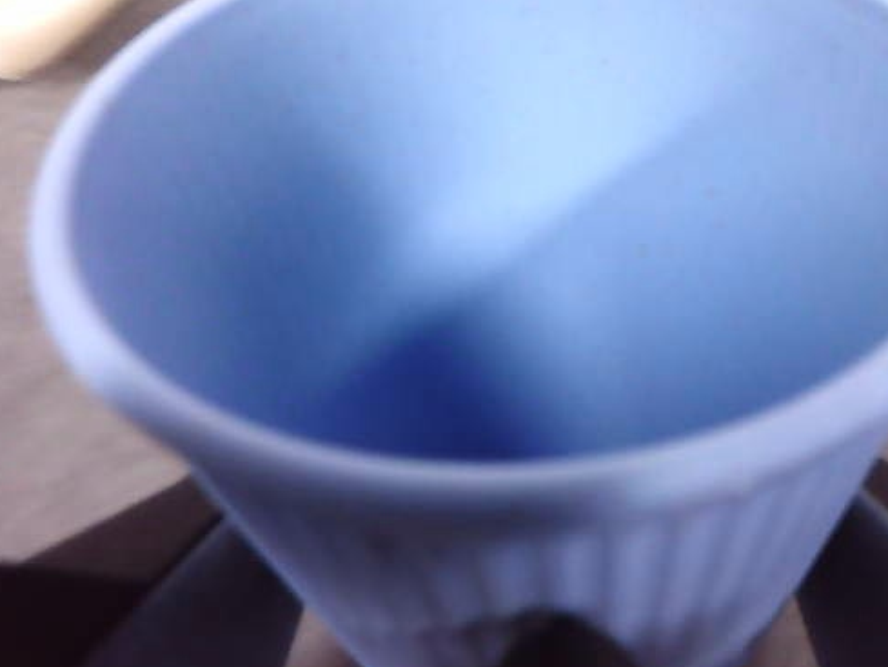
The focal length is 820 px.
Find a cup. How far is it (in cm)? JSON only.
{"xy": [529, 253], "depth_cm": 12.7}
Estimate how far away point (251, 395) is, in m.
0.096
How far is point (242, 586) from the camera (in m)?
0.057
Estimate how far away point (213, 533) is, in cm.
8.0
